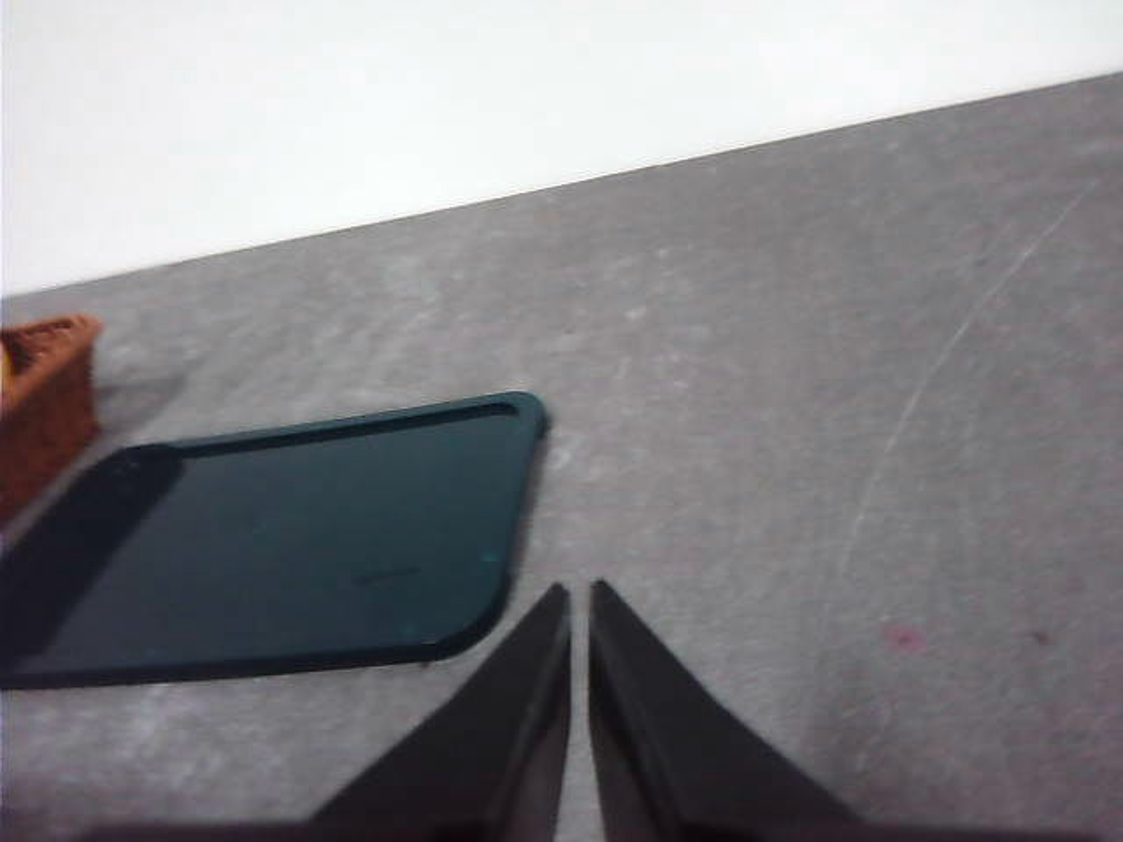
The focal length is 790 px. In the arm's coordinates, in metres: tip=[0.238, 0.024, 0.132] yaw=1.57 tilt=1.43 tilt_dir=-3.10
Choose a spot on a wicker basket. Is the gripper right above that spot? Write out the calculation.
Wicker basket: pixel (48, 421)
Going straight down, the gripper lands: below the picture
Error right in the picture ≈ -0.325 m
Error up in the picture ≈ 0.299 m
Picture right, in the arm's axes = (cos(yaw), sin(yaw)) = (cos(1.57), sin(1.57)) = (0.001, 1.000)
Picture up, in the arm's axes = (-sin(yaw), cos(yaw)) = (-1.000, 0.001)
Move = error right × picture right + error up × picture up = -0.325 × (0.001, 1.000) + 0.299 × (-1.000, 0.001) = (-0.299, -0.325) m
New position = tip + move = (0.238, 0.024) + (-0.299, -0.325) = (-0.061, -0.301) m
Length of the move = √((-0.299)² + (-0.325)²) = 0.442 m
Lined up (within 0.02 m)? 0.442 ≥ 0.02, so no
